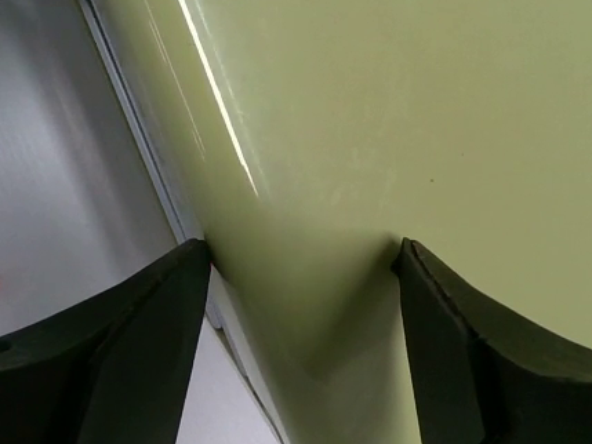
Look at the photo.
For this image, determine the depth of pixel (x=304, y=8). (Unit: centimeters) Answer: Estimated at 13.2 cm.
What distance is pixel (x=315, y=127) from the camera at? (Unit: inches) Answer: The depth is 5.4 in.
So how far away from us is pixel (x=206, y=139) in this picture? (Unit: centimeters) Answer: 13.1 cm or so.
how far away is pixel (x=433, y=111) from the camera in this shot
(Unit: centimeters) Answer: Depth: 14.6 cm.
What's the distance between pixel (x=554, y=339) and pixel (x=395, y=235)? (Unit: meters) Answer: They're about 0.069 m apart.
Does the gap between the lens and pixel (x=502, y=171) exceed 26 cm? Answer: No.
